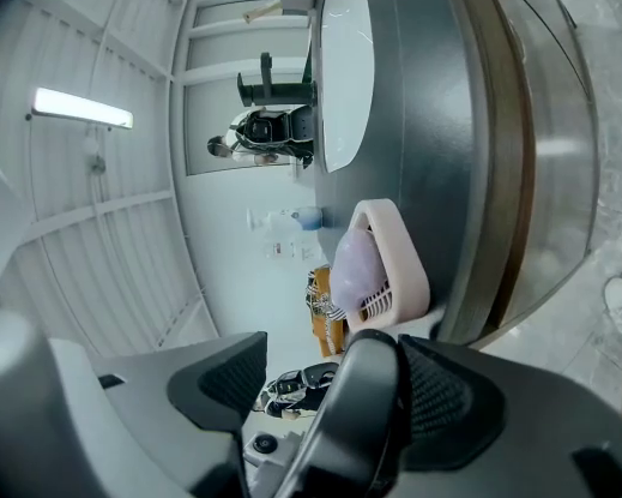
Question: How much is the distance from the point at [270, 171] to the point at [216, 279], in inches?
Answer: Approx. 83.6 in

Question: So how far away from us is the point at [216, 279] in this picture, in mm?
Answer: Approx. 3146 mm

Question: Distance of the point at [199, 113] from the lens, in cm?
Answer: Approx. 227.9 cm

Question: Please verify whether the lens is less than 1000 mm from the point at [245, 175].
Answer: Nope

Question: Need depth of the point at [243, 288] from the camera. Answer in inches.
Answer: Approx. 127.9 in

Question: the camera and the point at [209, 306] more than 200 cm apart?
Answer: Yep

